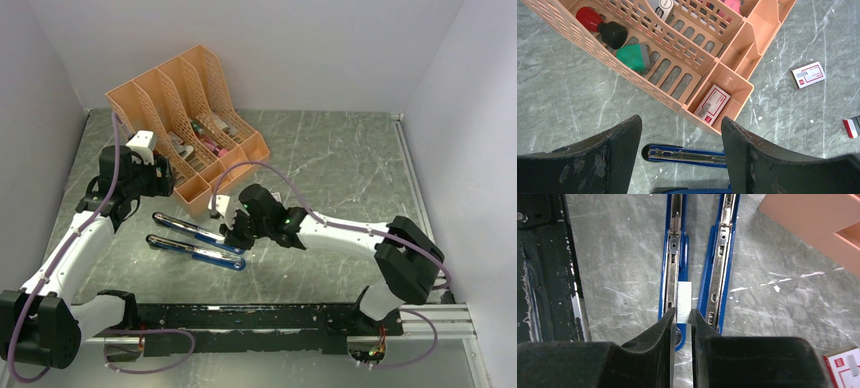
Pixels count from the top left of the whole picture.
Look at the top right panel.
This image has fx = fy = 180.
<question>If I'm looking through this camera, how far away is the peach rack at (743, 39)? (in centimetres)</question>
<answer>29.4</answer>
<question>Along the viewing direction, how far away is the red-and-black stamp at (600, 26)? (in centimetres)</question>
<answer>27.9</answer>
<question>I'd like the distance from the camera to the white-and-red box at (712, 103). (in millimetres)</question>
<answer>306</answer>
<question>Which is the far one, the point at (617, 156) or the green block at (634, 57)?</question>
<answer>green block at (634, 57)</answer>
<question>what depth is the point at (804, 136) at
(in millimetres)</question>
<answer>341</answer>
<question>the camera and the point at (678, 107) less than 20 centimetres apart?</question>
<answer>nope</answer>
